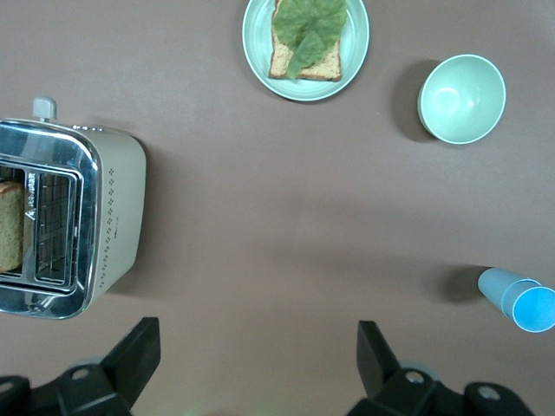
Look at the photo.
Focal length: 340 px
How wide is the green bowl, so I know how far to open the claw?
13.1 cm
